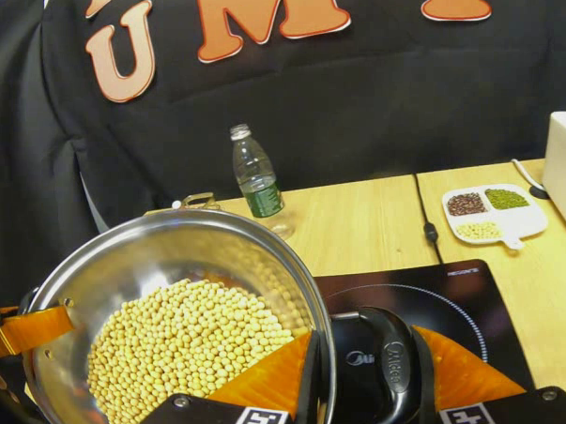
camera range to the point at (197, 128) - 0.748 m
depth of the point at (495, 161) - 0.592 m
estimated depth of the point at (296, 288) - 0.173 m
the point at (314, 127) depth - 0.677 m
